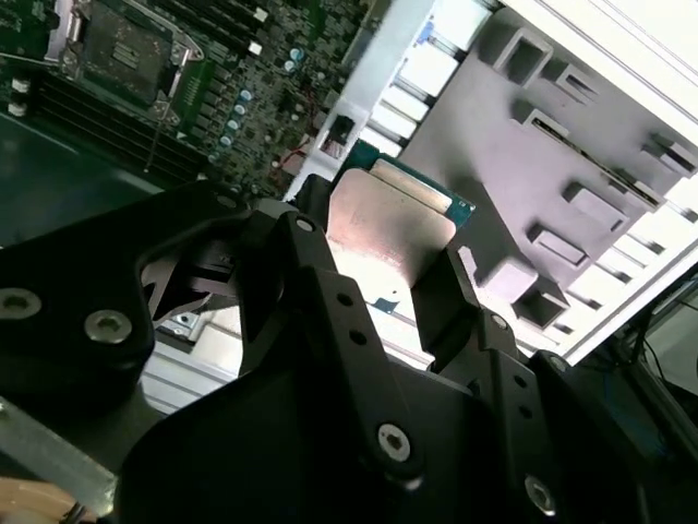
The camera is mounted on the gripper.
Q: In the actual world, the point at column 606, row 433 is how far from the point at column 176, row 231? Report lengths in cm. Leave out the unit.
A: 10.1
Q: Distance of the point at column 660, row 323 relative to the point at column 177, row 78? Report lengths in cm. Leave out the unit.
A: 147.7
Q: Between the point at column 660, row 323 and the point at column 176, row 231, which is nearer the lens?
A: point at column 176, row 231
Q: quick q: the point at column 606, row 433 under 19 centimetres from the cam? Return a boolean.
A: true
